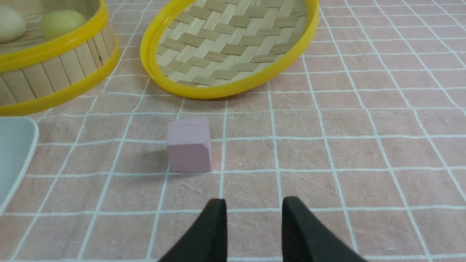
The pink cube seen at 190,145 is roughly 1.4 inches across.
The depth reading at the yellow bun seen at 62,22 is 15.4 inches.
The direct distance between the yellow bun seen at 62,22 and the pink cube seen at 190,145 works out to 10.1 inches.
